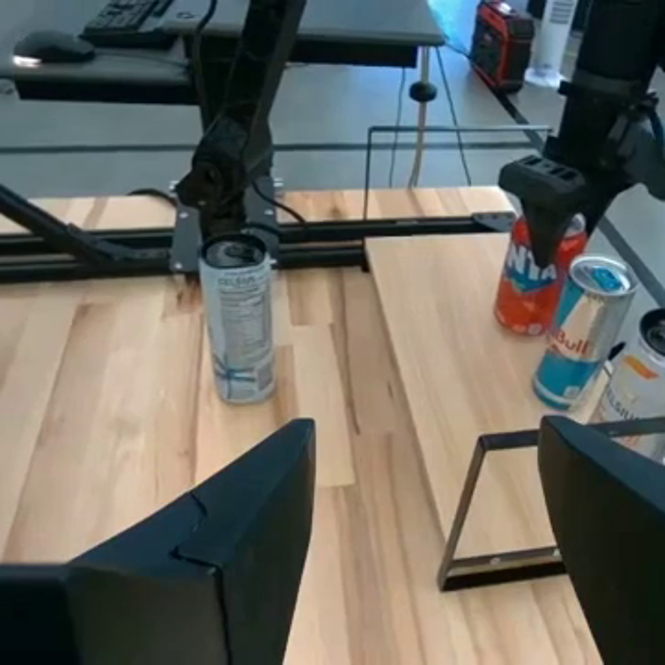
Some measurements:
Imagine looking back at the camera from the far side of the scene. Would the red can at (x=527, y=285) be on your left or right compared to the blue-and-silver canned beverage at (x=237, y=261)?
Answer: Left.
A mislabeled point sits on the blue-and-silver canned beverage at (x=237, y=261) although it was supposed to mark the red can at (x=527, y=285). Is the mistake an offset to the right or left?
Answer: Left.
